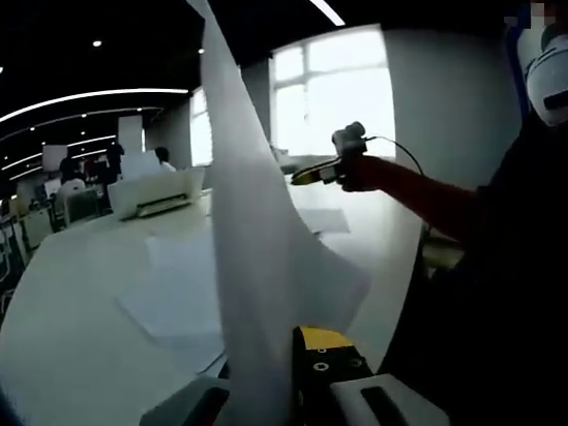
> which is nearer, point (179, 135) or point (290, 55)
point (290, 55)
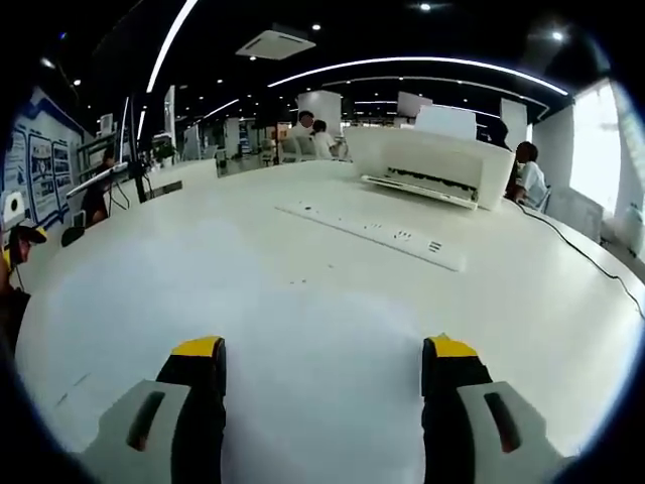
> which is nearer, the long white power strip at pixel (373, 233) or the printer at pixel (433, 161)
the long white power strip
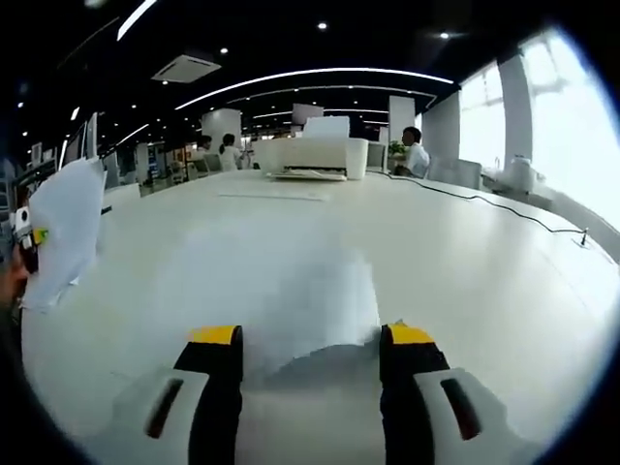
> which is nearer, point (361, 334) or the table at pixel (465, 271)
point (361, 334)
